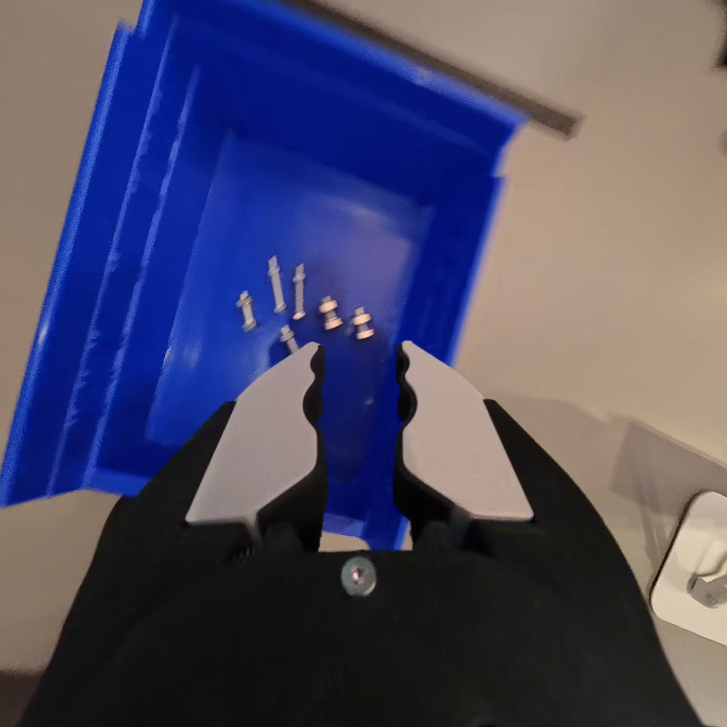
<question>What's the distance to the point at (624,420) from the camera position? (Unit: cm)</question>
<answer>The camera is 32.9 cm from the point at (624,420).</answer>
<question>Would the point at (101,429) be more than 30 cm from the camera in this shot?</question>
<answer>no</answer>
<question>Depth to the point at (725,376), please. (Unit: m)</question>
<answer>0.344 m from the camera.</answer>
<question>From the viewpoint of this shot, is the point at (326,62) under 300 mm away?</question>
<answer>yes</answer>
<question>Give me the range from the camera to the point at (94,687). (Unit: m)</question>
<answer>Around 0.039 m.</answer>
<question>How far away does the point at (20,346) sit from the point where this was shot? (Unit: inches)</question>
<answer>Roughly 9.4 in.</answer>
